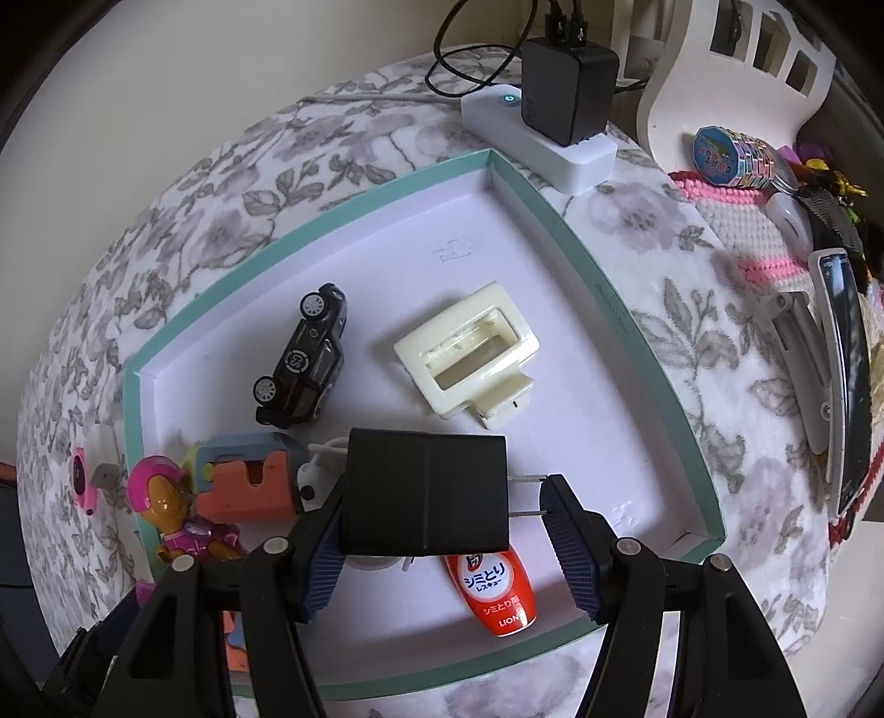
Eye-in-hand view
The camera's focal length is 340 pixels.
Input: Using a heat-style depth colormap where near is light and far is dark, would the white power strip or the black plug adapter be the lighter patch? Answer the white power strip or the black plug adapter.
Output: the black plug adapter
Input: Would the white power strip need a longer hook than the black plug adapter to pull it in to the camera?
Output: yes
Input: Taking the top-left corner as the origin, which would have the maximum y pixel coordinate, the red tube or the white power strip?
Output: the red tube
